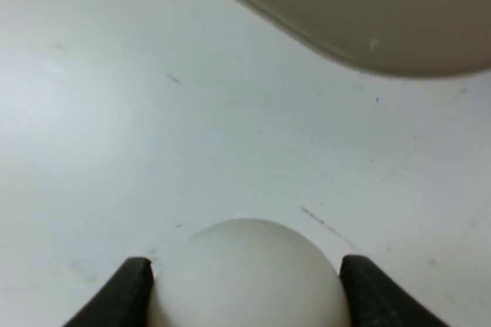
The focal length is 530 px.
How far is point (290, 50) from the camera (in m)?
0.168
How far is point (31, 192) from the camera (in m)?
0.192
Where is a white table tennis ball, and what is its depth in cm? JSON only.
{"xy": [248, 304], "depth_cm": 8.1}
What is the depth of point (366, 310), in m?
0.095
